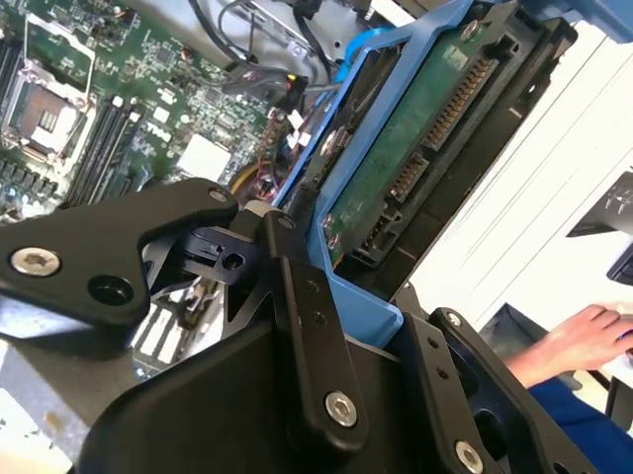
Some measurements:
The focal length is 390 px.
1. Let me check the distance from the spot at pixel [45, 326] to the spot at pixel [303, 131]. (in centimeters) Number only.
34.8
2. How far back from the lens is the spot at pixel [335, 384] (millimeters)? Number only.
70
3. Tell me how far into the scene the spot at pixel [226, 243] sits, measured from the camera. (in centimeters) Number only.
10.7
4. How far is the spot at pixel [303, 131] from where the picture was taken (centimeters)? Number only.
38.8
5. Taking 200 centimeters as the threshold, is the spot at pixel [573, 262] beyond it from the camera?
no
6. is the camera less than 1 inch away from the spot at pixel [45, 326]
no
